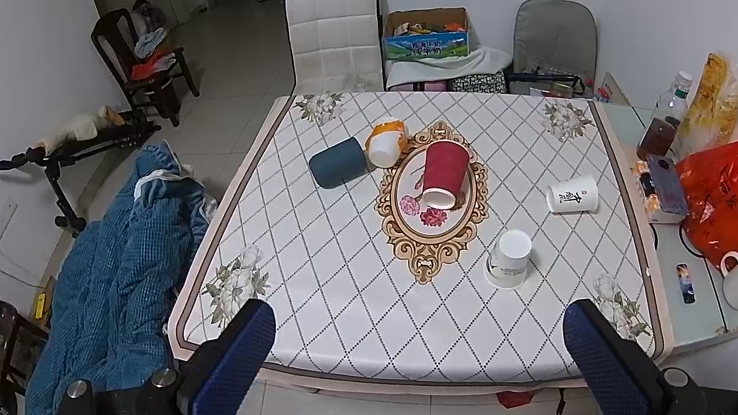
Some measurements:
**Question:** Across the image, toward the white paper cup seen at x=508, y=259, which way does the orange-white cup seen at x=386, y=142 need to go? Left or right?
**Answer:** right

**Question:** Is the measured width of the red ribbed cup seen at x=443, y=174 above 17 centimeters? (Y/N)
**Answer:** N

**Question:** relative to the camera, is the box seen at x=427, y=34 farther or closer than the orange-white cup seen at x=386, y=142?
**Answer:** farther

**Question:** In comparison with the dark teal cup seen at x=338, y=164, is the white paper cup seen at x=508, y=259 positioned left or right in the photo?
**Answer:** right

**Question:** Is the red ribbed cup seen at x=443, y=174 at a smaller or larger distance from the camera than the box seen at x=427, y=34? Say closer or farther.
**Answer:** closer

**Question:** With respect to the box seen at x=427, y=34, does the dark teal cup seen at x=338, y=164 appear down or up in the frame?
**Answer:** down

